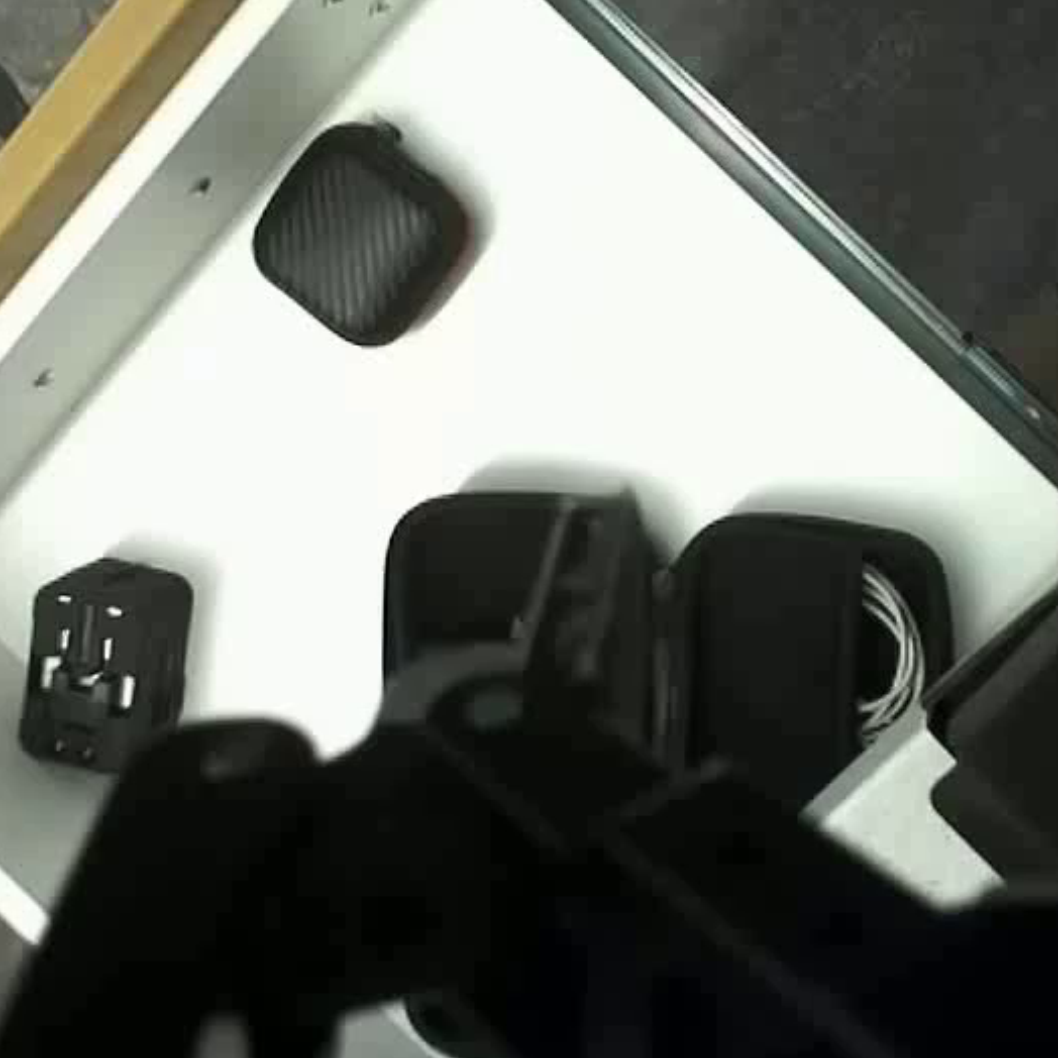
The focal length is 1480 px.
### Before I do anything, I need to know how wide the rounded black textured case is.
3.0 in

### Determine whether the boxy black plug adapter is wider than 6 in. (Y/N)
N

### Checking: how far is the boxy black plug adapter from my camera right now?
24.2 in

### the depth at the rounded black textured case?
22.5 in

